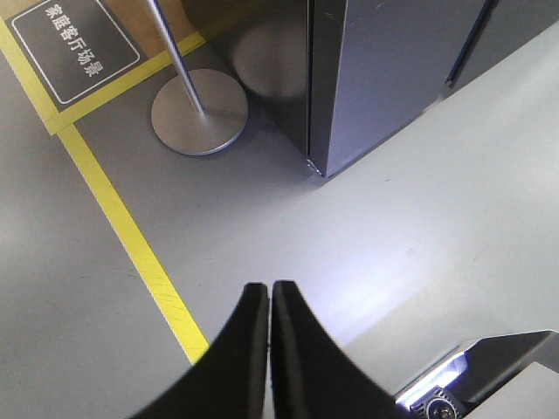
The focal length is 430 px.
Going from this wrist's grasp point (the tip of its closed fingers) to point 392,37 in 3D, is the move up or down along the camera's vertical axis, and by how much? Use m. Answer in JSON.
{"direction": "up", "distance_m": 0.287}

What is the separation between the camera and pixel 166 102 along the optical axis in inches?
47.00

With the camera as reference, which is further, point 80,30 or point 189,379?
point 80,30

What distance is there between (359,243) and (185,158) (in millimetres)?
510

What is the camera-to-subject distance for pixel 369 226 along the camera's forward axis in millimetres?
1067

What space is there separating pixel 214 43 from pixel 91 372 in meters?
0.906

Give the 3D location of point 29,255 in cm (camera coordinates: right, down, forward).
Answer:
(-61.0, 16.2, 111.2)

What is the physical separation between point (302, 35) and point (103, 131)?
0.730 m

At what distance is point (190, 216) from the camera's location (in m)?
1.107

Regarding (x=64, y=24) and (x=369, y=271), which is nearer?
(x=369, y=271)

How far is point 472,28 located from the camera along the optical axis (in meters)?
0.949

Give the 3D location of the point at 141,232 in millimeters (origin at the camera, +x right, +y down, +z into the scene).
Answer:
(-321, 104, 1101)

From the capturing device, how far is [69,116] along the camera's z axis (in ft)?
4.038

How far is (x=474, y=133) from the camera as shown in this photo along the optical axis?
1125 millimetres

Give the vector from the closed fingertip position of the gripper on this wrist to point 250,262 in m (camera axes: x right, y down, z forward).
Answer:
(-0.042, 0.144, 0.941)

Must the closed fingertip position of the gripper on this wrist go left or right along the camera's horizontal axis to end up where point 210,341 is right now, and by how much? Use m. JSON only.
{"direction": "left", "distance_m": 0.133}

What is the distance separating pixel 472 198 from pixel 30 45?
134.8 centimetres

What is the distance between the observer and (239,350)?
0.248 ft

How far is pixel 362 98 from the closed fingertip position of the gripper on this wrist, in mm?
771

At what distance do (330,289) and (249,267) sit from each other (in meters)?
0.203

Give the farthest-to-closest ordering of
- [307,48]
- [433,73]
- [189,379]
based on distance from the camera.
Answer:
[433,73], [307,48], [189,379]

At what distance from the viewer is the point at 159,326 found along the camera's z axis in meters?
1.023

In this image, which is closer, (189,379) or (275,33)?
(189,379)

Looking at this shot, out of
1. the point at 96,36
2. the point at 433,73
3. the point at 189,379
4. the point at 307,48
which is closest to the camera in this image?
the point at 189,379

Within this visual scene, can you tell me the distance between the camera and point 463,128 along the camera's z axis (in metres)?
1.132

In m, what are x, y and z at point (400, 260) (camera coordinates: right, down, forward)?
(0.321, 0.165, 1.034)

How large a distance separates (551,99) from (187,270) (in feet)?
3.445
